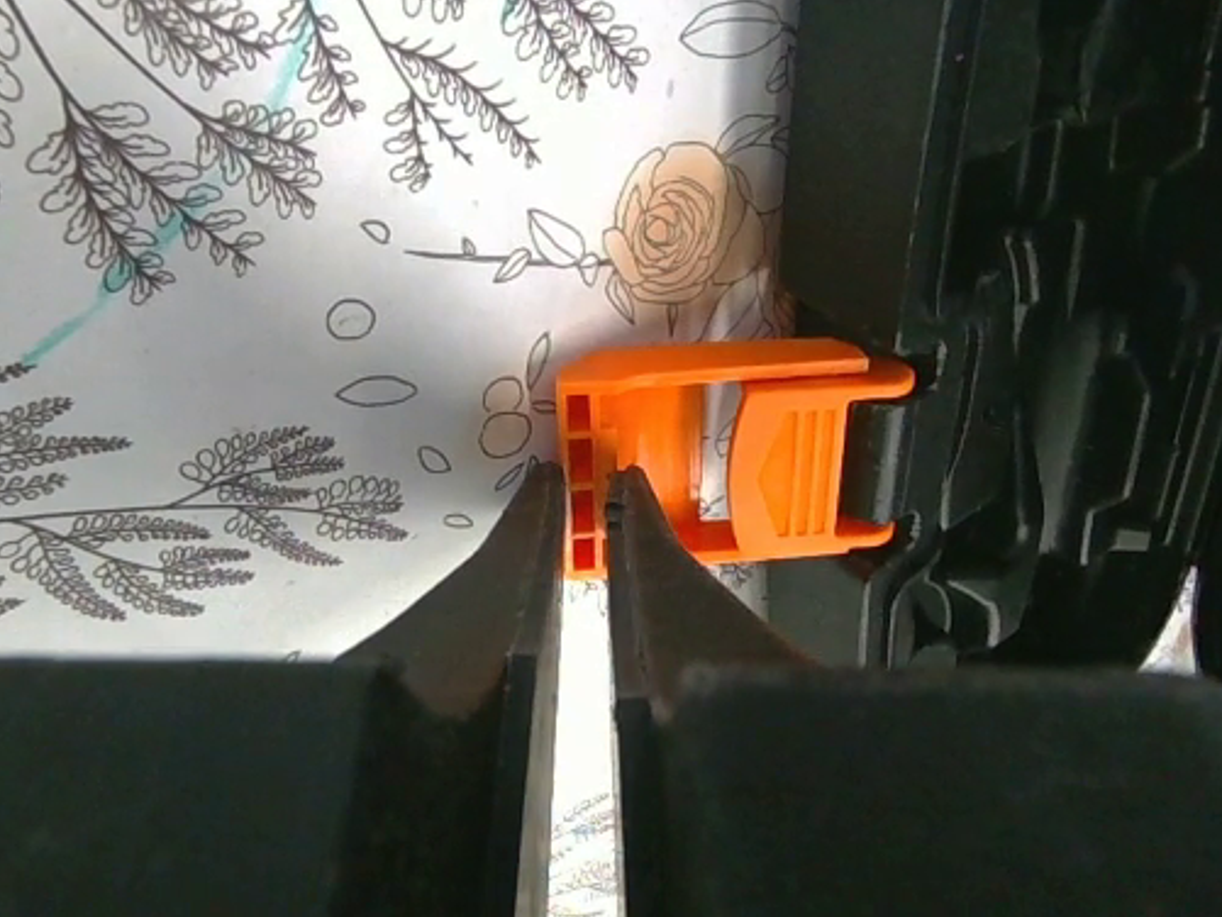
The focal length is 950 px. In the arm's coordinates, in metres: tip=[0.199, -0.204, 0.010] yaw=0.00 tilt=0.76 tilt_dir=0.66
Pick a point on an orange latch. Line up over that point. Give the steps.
Orange latch: pixel (630, 403)
Spot straight below the gripper: (566, 475)
Error right in the image ≈ 0.007 m
Error up in the image ≈ 0.014 m
Image right, in the arm's axes = (cos(yaw), sin(yaw)) = (cos(0.00), sin(0.00)) = (1.000, 0.000)
Image up, in the arm's axes = (-sin(yaw), cos(yaw)) = (0.000, 1.000)
Move = error right * image right + error up * image up = 0.007 * (1.000, 0.000) + 0.014 * (0.000, 1.000) = (0.007, 0.014) m
New position = tip + move = (0.199, -0.204) + (0.007, 0.014) = (0.206, -0.190) m
Distance to move = sqrt(0.007^2 + 0.014^2) = 0.016 m
Lined up to begin with (within 0.02 m)? 0.016 < 0.02, so yes
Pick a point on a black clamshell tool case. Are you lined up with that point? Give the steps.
Black clamshell tool case: pixel (1084, 135)
Spot straight below the gripper: (566, 475)
Error right in the image ≈ 0.057 m
Error up in the image ≈ 0.055 m
Image right, in the arm's axes = (cos(yaw), sin(yaw)) = (cos(0.00), sin(0.00)) = (1.000, 0.000)
Image up, in the arm's axes = (-sin(yaw), cos(yaw)) = (0.000, 1.000)
Move = error right * image right + error up * image up = 0.057 * (1.000, 0.000) + 0.055 * (0.000, 1.000) = (0.057, 0.055) m
New position = tip + move = (0.199, -0.204) + (0.057, 0.055) = (0.256, -0.149) m
Distance to move = sqrt(0.057^2 + 0.055^2) = 0.079 m
Lined up (within 0.02 m)? 0.079 >= 0.02, so no
